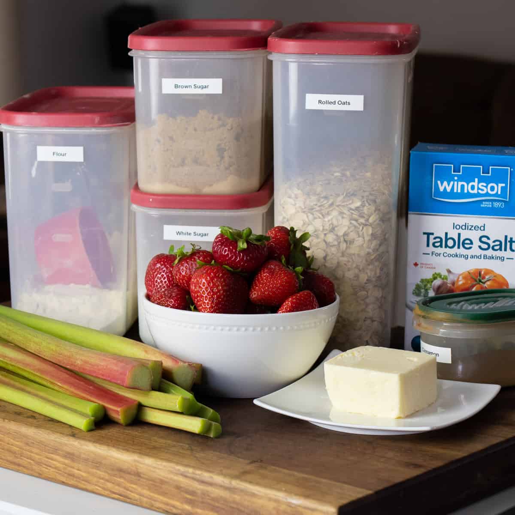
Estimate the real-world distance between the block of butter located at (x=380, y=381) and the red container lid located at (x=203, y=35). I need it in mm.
371 millimetres.
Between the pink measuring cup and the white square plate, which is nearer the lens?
The white square plate.
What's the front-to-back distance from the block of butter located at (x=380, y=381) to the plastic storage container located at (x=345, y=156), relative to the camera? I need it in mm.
145 millimetres.
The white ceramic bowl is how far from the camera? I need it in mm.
911 millimetres.
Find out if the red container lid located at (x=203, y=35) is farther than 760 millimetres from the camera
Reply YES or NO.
YES.
